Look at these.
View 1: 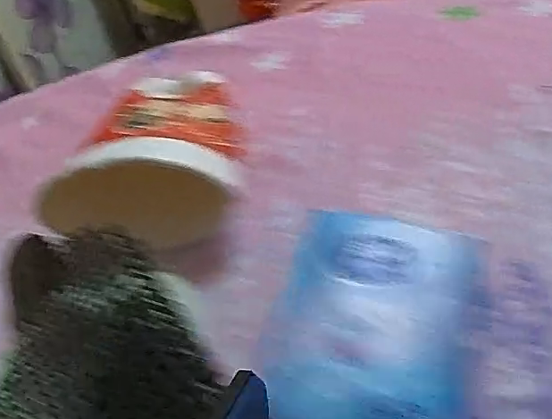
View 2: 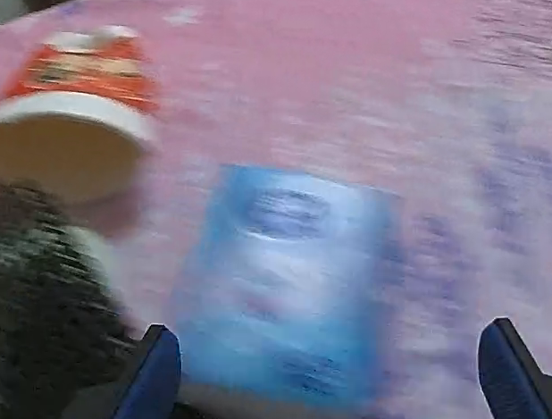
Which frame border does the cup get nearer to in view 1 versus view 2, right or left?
right
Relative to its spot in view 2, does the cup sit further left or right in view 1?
right
